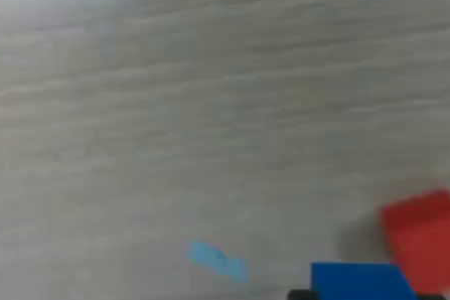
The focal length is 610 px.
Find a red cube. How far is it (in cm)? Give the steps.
Pixel: (429, 227)
Edge pixels: (418, 196), (448, 289)
Apparent size = sqrt((448 - 418)^2 + (289 - 196)^2) = 98 px
Physical size ≈ 3.3 cm
Depth = focal length * physical size / apparent size = 610 * 3.3 / 98 = 20.5 cm
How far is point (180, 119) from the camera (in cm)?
21.6
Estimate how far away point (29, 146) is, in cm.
21.9
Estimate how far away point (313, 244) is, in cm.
22.6
